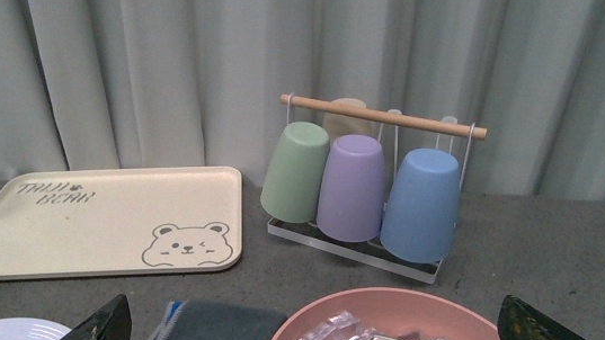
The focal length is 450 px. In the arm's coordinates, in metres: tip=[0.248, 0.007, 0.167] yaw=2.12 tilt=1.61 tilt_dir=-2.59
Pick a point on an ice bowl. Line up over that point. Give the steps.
Ice bowl: at (403, 298)
Spot straight below the gripper: below the picture
Gap right in the picture ≈ 0.098 m
Gap up in the picture ≈ 0.220 m
Picture right, in the arm's axes = (cos(yaw), sin(yaw)) = (cos(2.12), sin(2.12)) = (-0.522, 0.853)
Picture up, in the arm's axes = (-sin(yaw), cos(yaw)) = (-0.853, -0.522)
Move = gap right × picture right + gap up × picture up = 0.098 × (-0.522, 0.853) + 0.220 × (-0.853, -0.522) = (-0.239, -0.031) m
Goal = tip + move = (0.248, 0.007) + (-0.239, -0.031) = (0.009, -0.024) m
Distance to move = √((-0.239)² + (-0.031)²) = 0.241 m
Lined up before the move (within 0.02 m)? 0.241 ≥ 0.02, so no
